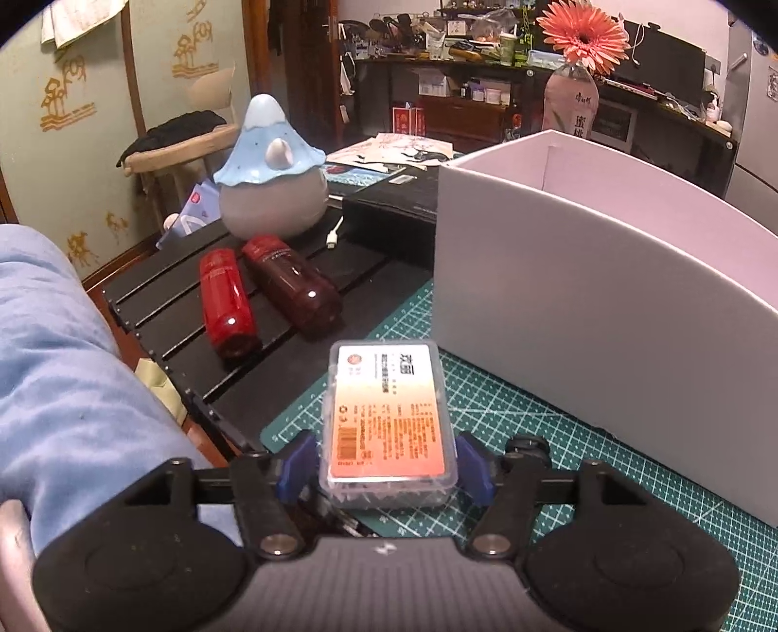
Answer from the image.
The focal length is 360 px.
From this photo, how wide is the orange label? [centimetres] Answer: around 4.0 cm
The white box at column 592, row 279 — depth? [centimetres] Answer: around 13.4 cm
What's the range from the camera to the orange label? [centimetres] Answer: around 13.5 cm
